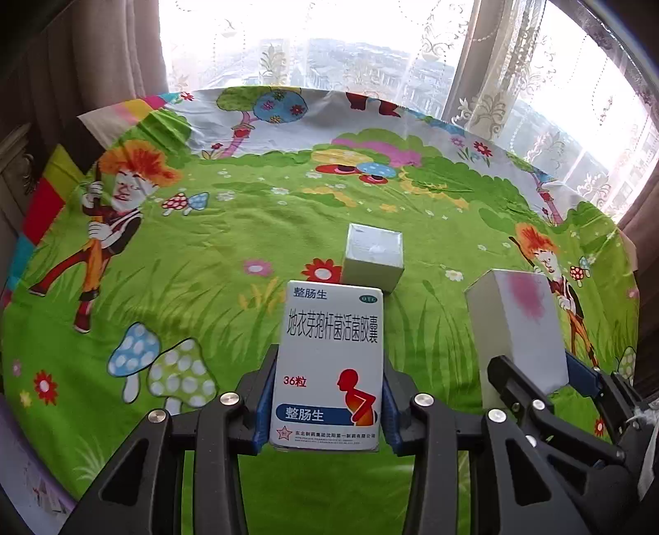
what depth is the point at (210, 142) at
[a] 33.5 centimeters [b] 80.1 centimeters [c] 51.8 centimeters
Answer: a
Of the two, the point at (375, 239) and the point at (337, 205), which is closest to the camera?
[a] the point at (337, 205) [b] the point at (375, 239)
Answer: b
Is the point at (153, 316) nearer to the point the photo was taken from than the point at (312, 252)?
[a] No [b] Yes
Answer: b
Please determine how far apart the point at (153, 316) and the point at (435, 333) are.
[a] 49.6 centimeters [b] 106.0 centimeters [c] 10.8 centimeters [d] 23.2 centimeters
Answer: d
